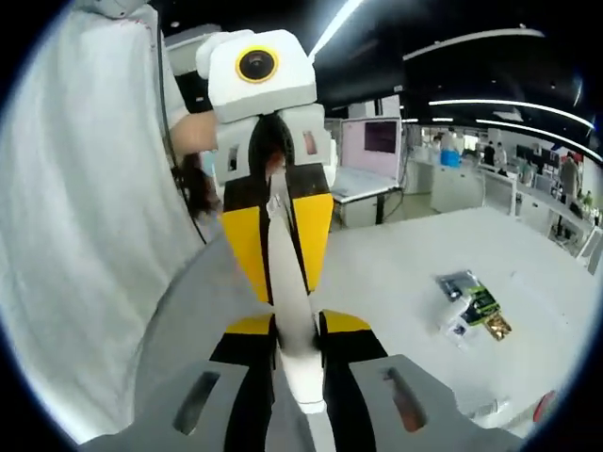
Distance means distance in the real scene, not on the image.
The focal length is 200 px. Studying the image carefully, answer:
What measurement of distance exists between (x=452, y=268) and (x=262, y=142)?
0.507 m

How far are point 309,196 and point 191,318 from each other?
372 millimetres

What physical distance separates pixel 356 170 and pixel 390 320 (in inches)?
25.11

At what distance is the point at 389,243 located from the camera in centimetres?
54.2

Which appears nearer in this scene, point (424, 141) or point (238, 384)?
point (238, 384)

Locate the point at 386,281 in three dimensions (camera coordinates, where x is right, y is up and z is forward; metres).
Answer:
(0.193, -0.119, 0.395)

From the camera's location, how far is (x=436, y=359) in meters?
0.197

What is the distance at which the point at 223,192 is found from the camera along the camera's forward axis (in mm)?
114

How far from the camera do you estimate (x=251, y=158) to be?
0.122 meters

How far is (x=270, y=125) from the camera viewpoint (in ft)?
0.473

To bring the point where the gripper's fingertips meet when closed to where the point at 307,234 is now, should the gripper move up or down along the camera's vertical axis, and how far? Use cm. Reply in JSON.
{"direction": "up", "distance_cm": 5.2}

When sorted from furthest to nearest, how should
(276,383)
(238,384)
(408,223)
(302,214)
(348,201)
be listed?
(408,223) → (348,201) → (276,383) → (302,214) → (238,384)

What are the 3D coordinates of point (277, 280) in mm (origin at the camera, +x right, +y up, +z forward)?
(-10, -26, 95)

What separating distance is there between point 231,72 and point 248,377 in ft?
0.526

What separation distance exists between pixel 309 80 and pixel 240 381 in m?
0.169

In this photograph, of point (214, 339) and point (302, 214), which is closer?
point (302, 214)

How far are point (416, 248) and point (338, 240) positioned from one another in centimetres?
23.8

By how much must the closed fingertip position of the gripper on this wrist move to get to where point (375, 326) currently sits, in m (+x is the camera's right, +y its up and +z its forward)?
(0.119, -0.114, 0.163)

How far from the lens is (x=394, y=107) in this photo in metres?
3.570

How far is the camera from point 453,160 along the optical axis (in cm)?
215.0

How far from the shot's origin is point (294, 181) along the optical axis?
0.108m

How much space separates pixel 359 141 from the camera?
736mm

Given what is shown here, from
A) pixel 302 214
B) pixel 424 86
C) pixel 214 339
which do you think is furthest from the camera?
pixel 424 86

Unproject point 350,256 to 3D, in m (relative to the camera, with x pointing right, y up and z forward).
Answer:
(0.136, -0.078, 0.503)

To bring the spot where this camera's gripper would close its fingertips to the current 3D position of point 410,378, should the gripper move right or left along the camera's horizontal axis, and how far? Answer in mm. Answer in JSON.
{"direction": "right", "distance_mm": 25}

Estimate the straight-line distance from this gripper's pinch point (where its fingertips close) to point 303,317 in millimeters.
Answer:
40

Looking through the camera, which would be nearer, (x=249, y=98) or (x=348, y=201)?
(x=249, y=98)
